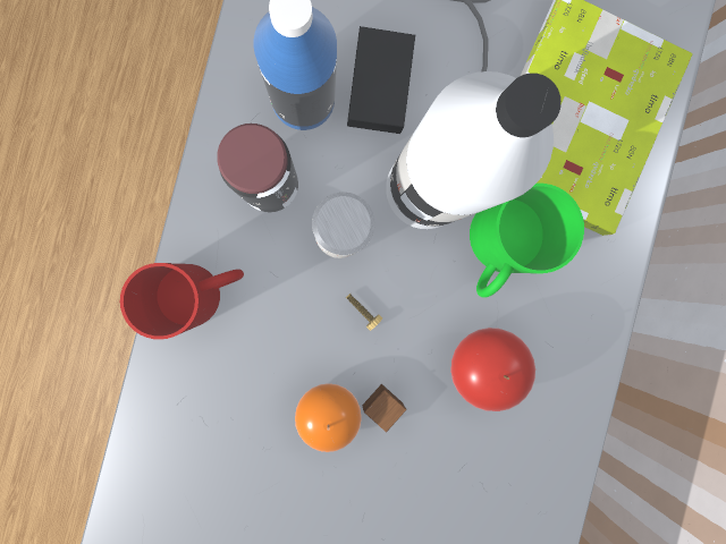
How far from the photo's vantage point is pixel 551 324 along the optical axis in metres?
0.608

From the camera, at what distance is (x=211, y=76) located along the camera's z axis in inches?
22.93

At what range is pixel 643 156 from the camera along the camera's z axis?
0.587 meters

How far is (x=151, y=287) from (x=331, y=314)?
0.609 feet

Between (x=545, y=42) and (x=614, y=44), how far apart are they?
7.5 centimetres

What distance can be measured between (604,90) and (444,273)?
0.257 metres

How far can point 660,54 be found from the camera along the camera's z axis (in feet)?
1.928

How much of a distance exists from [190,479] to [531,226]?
45.7 centimetres

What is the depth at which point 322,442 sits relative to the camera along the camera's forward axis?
0.534m

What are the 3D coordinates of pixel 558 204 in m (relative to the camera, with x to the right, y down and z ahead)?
(0.191, -0.066, 0.539)

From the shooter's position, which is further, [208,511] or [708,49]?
[708,49]

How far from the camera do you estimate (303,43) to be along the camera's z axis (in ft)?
1.353

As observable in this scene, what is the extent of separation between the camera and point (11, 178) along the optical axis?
140.1 centimetres

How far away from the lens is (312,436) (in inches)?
21.02

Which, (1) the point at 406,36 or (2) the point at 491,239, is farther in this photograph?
(1) the point at 406,36

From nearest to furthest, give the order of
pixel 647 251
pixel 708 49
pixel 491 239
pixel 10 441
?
1. pixel 491 239
2. pixel 647 251
3. pixel 708 49
4. pixel 10 441

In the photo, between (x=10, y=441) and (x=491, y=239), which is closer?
(x=491, y=239)

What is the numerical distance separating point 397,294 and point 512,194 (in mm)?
254

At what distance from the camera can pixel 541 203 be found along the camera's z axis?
56.9cm

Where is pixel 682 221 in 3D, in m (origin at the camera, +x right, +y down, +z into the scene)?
(0.529, -0.084, 0.912)

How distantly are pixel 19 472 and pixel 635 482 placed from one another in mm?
1423

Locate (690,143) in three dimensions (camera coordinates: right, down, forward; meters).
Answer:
(0.562, -0.221, 0.946)

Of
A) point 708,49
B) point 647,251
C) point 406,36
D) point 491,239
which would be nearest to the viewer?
point 491,239
